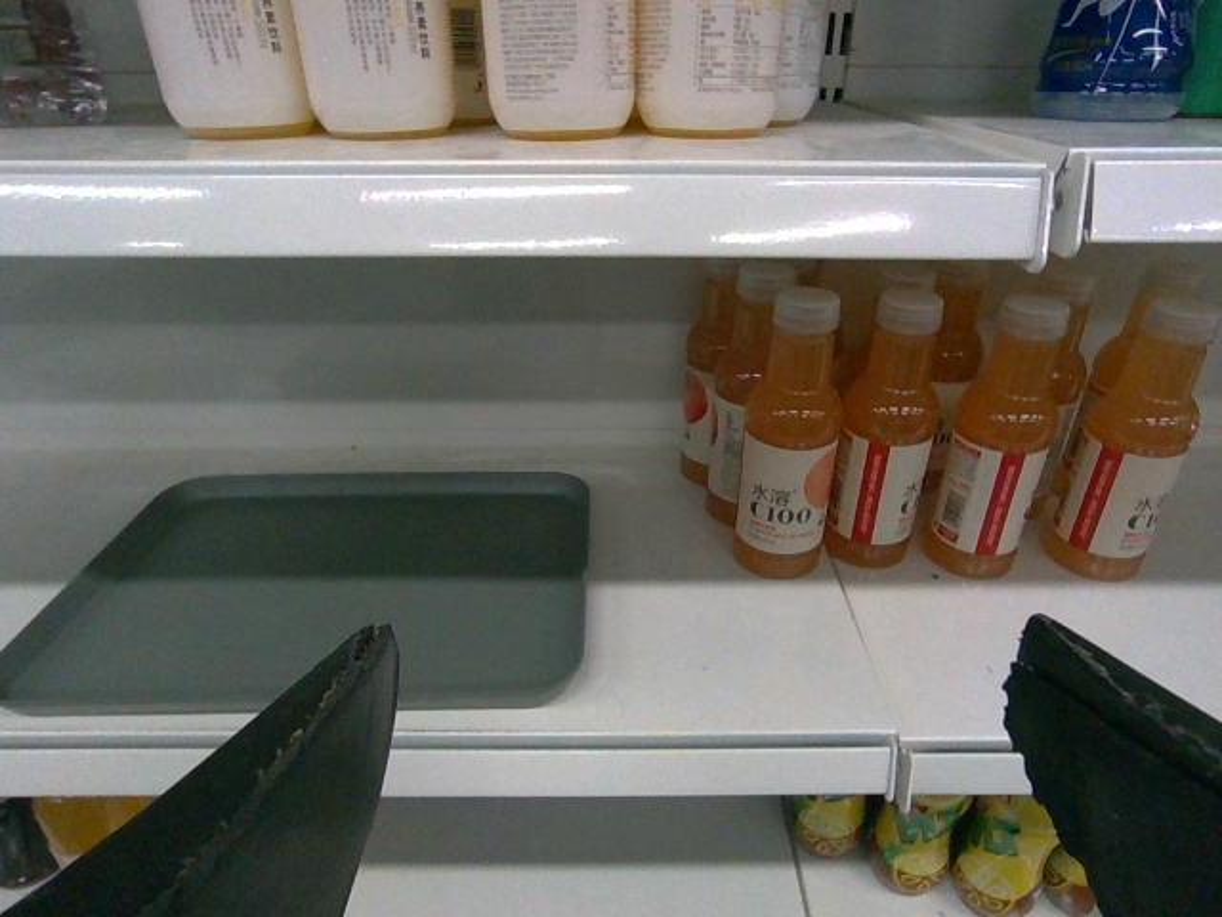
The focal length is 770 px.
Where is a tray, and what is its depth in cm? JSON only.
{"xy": [455, 602], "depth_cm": 50.7}
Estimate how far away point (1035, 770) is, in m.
0.093
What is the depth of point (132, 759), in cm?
41.3
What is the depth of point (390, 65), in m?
0.318
